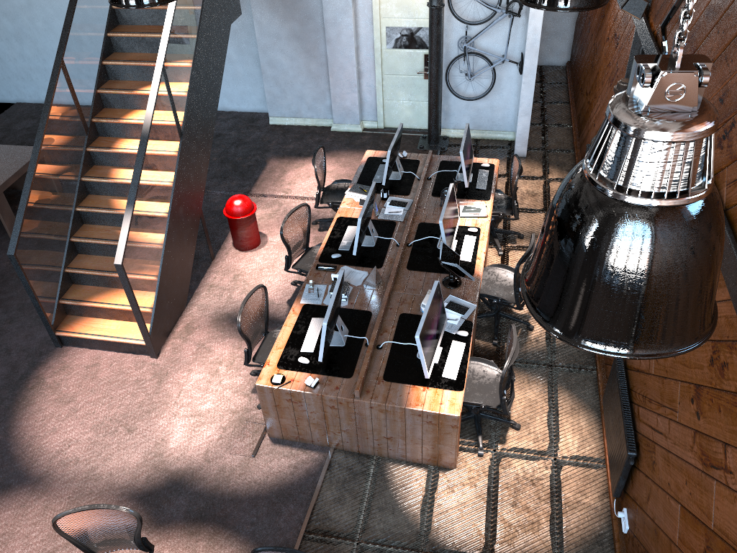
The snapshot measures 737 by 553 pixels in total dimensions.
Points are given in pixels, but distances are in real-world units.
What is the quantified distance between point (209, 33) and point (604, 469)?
617 centimetres

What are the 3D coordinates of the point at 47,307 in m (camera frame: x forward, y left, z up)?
(6.71, 3.38, -0.33)

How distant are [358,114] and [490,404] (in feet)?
20.3

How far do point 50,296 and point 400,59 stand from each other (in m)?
6.01

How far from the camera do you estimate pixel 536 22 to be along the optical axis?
27.3ft

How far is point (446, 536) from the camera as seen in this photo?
508 centimetres

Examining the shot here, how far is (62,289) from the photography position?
22.7 feet

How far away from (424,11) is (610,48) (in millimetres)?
2886

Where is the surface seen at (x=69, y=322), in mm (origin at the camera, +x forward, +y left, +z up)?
(6936, 3250, -497)

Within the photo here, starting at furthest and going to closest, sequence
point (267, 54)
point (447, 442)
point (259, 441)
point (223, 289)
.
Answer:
point (267, 54), point (223, 289), point (259, 441), point (447, 442)

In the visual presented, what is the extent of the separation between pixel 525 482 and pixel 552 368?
1.37 meters

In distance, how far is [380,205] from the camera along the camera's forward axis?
7.44 meters

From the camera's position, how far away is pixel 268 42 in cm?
997

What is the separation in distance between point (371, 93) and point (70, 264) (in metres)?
5.38

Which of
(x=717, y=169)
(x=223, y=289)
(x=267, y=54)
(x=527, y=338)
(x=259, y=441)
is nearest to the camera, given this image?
(x=717, y=169)

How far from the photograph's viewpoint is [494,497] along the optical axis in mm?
5326

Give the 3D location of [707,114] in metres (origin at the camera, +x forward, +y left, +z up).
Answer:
(1.18, -0.63, 0.30)

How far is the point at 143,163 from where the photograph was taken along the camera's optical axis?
20.2ft

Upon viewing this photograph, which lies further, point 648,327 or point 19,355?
point 19,355

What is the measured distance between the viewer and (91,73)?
711 centimetres

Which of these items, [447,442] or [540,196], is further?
[540,196]

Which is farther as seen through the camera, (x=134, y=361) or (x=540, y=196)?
(x=540, y=196)

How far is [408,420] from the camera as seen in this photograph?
5257mm
